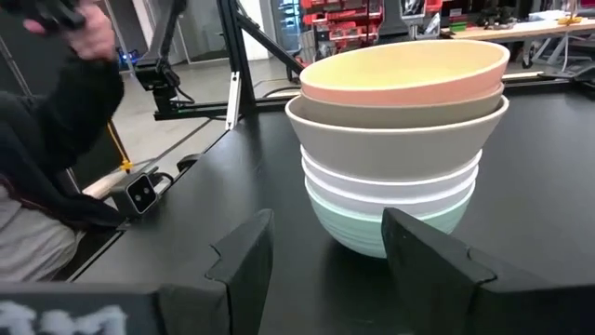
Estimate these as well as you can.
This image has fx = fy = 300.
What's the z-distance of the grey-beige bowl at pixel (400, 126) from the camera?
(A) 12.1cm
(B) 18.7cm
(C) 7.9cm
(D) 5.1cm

B

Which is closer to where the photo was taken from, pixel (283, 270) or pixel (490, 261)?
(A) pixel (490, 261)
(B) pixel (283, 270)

A

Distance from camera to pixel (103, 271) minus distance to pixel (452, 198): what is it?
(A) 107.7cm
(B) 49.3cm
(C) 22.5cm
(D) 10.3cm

D

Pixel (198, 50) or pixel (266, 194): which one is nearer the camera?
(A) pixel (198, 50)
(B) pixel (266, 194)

B

